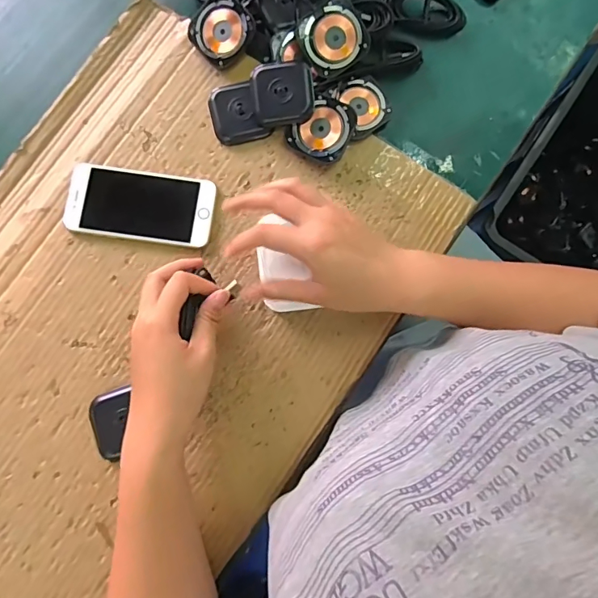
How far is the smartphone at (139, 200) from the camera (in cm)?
43.0
